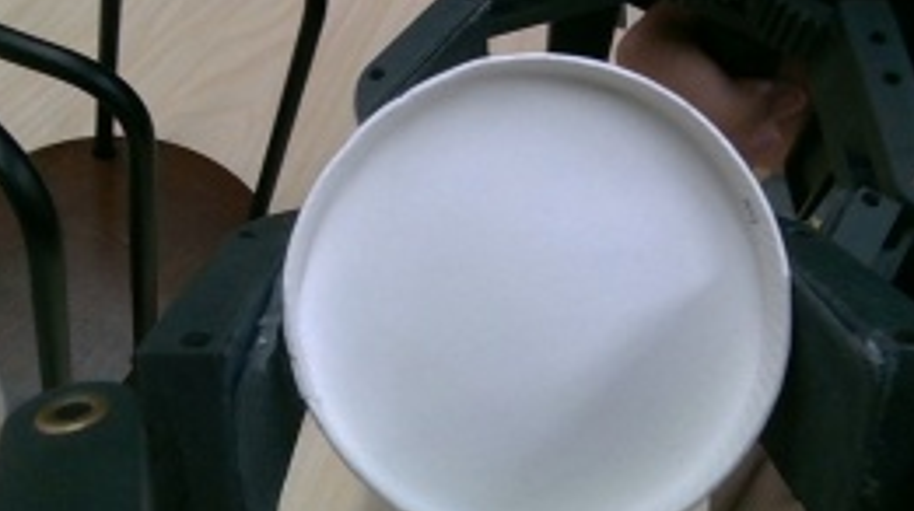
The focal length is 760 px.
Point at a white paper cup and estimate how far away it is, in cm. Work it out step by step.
Location: (541, 278)
Edge pixels: (362, 127), (716, 481)
Span in pixels = sqrt((716 - 362)**2 + (481 - 127)**2) = 501 px
Actual span ~ 5.2 cm
Distance from the camera = focal length * actual span / span in pixels = 760 * 5.2 / 501 = 7.9 cm
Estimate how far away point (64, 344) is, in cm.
16.5
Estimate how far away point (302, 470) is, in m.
0.241
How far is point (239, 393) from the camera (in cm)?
7.1
